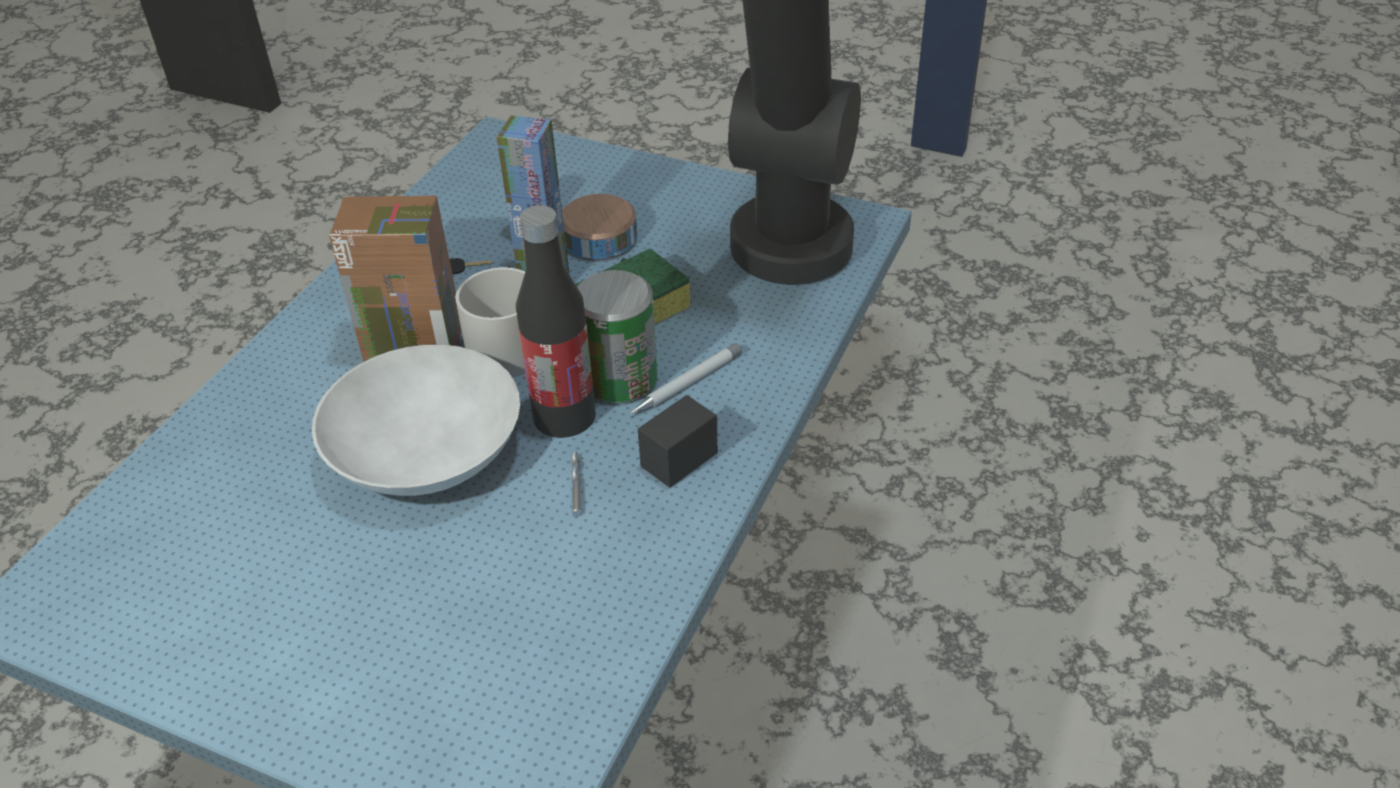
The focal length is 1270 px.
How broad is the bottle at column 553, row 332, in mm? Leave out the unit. 58
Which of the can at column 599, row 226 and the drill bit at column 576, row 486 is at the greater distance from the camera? can
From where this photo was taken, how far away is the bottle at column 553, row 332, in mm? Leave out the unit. 1104
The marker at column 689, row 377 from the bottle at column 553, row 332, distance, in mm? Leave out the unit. 178
